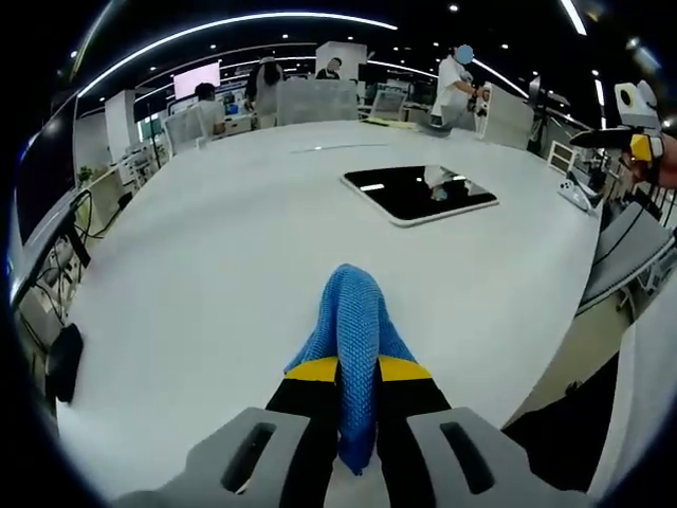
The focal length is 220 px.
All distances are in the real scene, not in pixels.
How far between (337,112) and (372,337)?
127.0 cm

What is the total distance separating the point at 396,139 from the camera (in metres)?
0.645

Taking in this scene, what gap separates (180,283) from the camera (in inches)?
6.63

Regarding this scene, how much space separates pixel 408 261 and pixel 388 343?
0.096 meters

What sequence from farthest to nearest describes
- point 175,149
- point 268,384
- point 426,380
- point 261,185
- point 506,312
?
point 175,149 → point 261,185 → point 506,312 → point 268,384 → point 426,380

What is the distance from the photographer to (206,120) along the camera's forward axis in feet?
4.455

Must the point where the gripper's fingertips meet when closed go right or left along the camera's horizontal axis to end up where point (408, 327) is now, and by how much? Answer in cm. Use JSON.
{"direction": "right", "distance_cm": 4.3}

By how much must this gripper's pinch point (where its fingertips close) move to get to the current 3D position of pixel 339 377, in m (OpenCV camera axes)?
(-0.003, 0.002, -0.035)

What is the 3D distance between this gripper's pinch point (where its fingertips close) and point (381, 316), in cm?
2.6

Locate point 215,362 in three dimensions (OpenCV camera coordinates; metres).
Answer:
(-0.093, 0.071, 0.119)

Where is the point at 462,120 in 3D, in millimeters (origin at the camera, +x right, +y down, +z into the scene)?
(879, -1095, 1353)

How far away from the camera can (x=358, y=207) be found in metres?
0.272

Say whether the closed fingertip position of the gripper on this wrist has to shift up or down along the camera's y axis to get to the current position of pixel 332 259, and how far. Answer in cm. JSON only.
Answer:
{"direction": "up", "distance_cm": 4.9}

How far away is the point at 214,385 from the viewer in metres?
0.106

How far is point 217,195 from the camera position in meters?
0.310

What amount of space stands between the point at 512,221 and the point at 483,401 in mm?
278

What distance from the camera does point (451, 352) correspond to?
132 millimetres

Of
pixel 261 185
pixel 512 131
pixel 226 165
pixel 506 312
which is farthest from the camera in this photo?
pixel 512 131

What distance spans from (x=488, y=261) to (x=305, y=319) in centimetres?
18.8

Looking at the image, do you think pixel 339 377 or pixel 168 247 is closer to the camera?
pixel 339 377

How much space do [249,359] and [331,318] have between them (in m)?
0.064

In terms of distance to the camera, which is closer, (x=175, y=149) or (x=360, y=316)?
(x=360, y=316)

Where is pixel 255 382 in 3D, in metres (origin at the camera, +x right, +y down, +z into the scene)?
(-0.060, 0.077, 0.113)

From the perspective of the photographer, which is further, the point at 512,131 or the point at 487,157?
the point at 512,131

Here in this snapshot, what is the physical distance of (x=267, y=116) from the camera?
6.009 ft

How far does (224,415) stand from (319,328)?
3.35 inches

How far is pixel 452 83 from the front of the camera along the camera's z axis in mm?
1182
